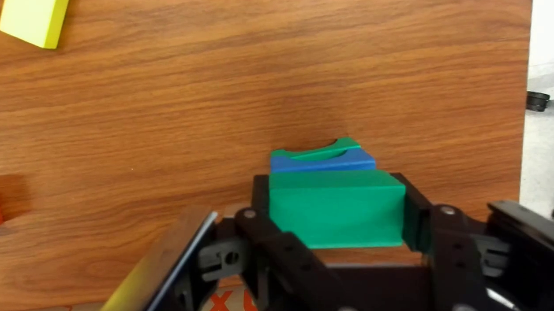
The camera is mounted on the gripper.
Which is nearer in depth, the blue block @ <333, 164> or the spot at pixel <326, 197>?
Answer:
The spot at pixel <326, 197>, it seems.
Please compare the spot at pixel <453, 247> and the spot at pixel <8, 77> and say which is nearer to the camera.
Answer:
Should be the spot at pixel <453, 247>.
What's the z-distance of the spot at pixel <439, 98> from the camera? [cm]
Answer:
About 23.2 centimeters from the camera.
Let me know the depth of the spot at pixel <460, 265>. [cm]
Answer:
Around 8.5 centimeters.
